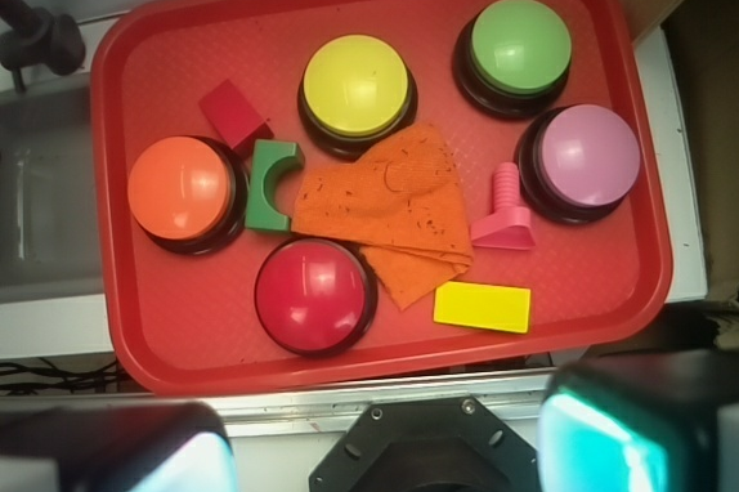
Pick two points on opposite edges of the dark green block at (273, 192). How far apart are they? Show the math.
True span ≈ 6.0 cm
Opposite edges: (268, 230), (280, 141)
Apparent span = √((280 − 268)² + (230 − 141)²) = 90 px
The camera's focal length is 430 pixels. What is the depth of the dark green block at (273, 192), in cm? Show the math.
Distance = focal length × true span ÷ apparent span = 430 × 6.0 ÷ 90 = 28.7 cm
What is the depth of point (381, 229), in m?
0.292
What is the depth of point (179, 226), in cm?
27.7
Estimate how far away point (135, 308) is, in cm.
30.4
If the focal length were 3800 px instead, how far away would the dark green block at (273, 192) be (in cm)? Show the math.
Distance = focal length × true span ÷ apparent span = 3800 × 6.0 ÷ 90 = 253.3 cm
